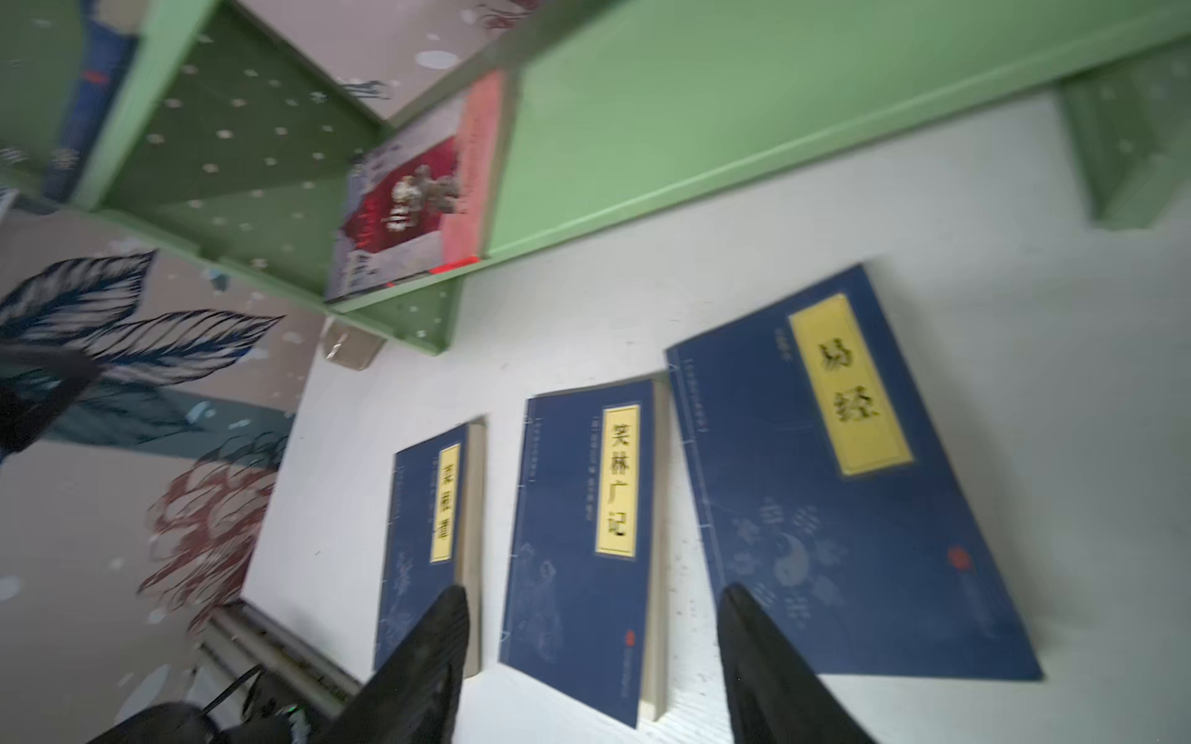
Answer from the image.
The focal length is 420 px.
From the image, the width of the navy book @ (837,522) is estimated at five inches.
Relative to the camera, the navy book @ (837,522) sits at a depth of eight inches.
